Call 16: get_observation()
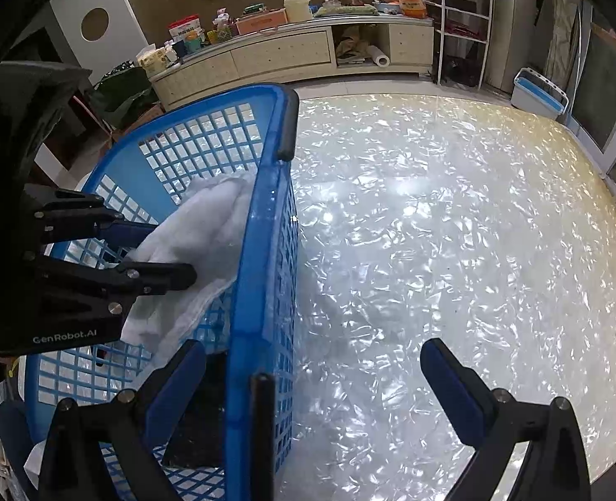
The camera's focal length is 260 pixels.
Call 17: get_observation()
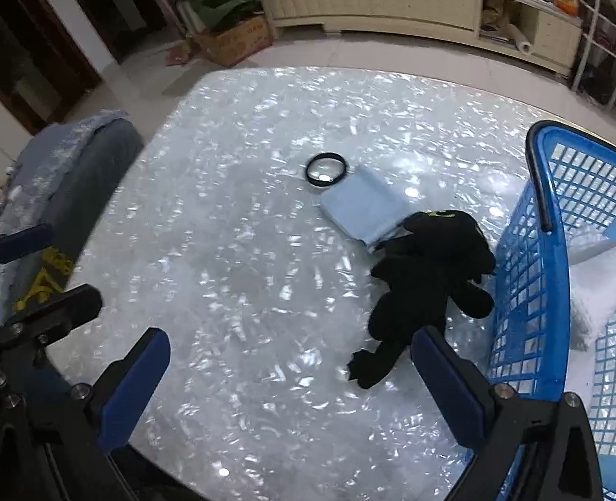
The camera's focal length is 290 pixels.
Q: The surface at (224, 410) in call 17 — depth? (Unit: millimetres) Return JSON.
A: {"estimate_mm": 216}
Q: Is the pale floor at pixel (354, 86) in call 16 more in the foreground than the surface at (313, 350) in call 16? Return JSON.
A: {"estimate": false}
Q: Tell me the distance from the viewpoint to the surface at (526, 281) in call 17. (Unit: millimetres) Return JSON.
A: {"estimate_mm": 140}
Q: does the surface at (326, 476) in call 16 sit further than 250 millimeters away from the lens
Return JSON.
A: {"estimate": false}
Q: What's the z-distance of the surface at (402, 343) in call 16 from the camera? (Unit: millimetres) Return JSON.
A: {"estimate_mm": 170}
